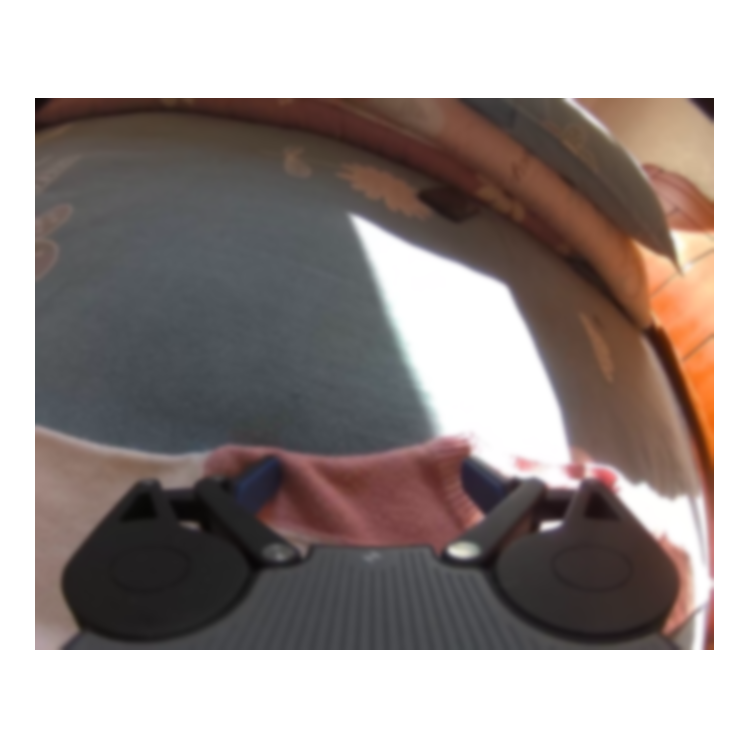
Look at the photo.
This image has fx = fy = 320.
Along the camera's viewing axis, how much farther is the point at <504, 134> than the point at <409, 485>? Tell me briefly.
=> 24.0 centimeters farther.
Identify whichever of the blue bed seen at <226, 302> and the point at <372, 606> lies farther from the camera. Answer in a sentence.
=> The farther one is the blue bed seen at <226, 302>.
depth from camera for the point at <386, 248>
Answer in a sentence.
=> The depth is 29.1 centimeters.
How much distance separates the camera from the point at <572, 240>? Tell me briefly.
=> Somewhere near 55.0 centimeters.
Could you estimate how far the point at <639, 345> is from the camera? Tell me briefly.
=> 56.9 centimeters or so.
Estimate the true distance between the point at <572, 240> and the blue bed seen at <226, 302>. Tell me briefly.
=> About 70.7 centimeters.
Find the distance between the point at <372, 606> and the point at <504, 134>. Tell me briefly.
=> ~66.8 centimeters
